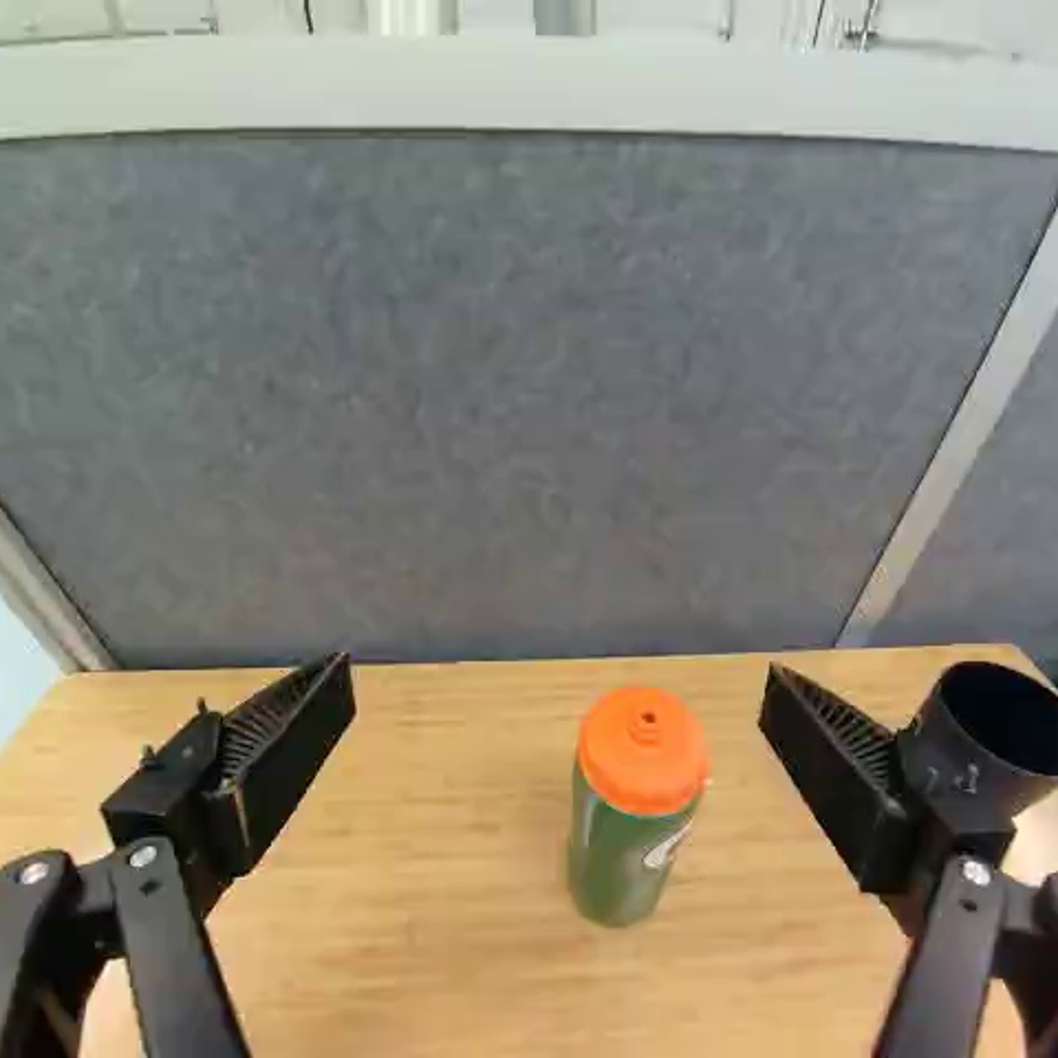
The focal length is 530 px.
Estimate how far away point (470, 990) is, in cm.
36.3
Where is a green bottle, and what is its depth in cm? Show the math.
Pixel: (640, 761)
Edges: (573, 797), (691, 816)
Span in pixels = √((691 - 573)² + (816 - 797)²) = 120 px
Real span ≈ 6.5 cm
Distance from the camera = focal length · real span / span in pixels = 530 · 6.5 / 120 = 28.7 cm
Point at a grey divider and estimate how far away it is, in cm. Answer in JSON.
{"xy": [375, 395], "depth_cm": 41.5}
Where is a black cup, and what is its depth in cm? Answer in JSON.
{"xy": [988, 710], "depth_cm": 39.2}
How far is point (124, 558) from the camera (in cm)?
50.0
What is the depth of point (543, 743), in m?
0.511
